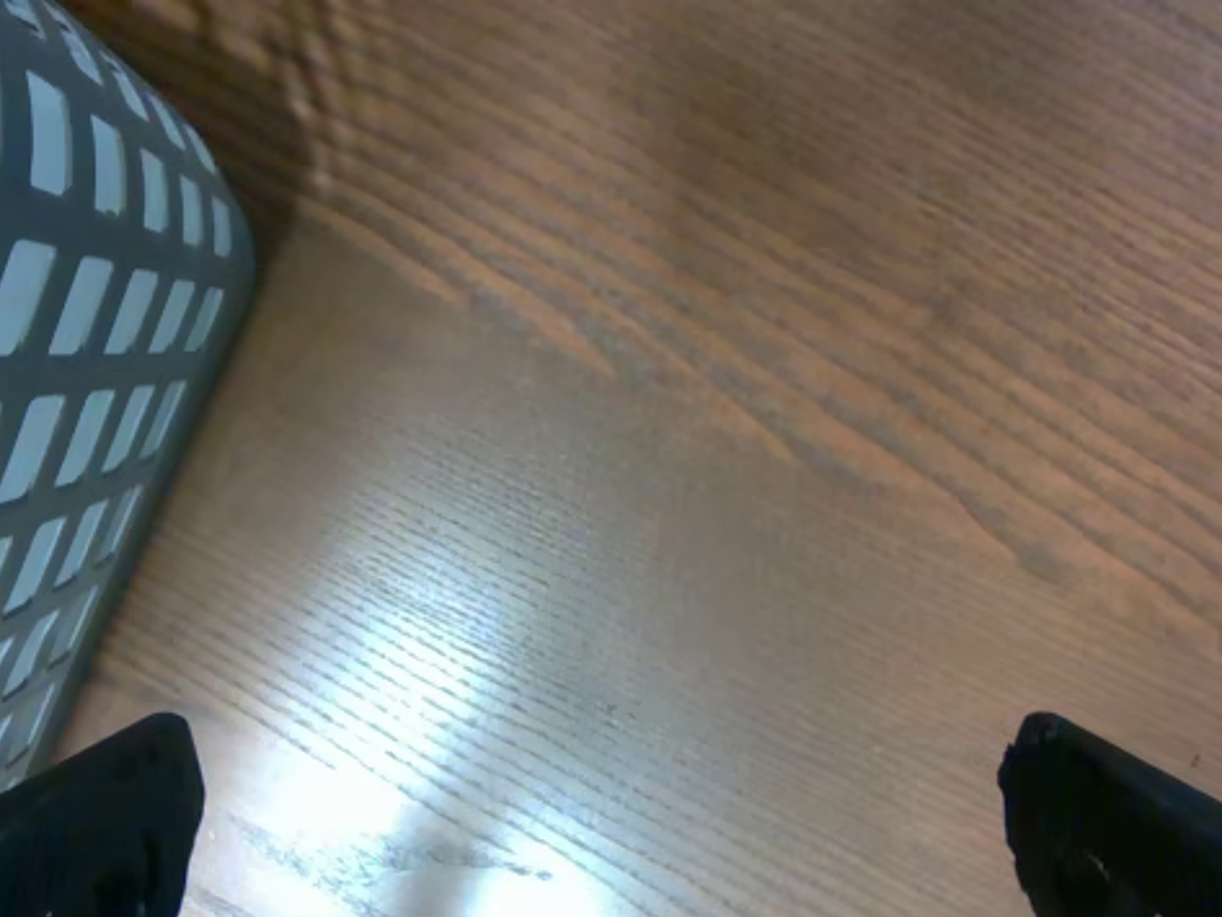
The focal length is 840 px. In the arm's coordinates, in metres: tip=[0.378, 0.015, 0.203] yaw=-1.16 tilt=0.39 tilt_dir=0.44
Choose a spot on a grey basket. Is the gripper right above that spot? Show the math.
Grey basket: at (9, 249)
Spot straight below the gripper: (596, 518)
Offset right in the image ≈ -0.109 m
Offset up in the image ≈ 0.068 m
Image right, in the arm's axes = (cos(yaw), sin(yaw)) = (cos(-1.16), sin(-1.16)) = (0.399, -0.917)
Image up, in the arm's axes = (-sin(yaw), cos(yaw)) = (0.917, 0.399)
Move = offset right · image right + offset up · image up = -0.109 · (0.399, -0.917) + 0.068 · (0.917, 0.399) = (0.019, 0.127) m
Goal = tip + move = (0.378, 0.015) + (0.019, 0.127) = (0.397, 0.142) m
Length of the move = √(0.019² + 0.127²) = 0.128 m
Lined up (within 0.02 m)? 0.128 ≥ 0.02, so no
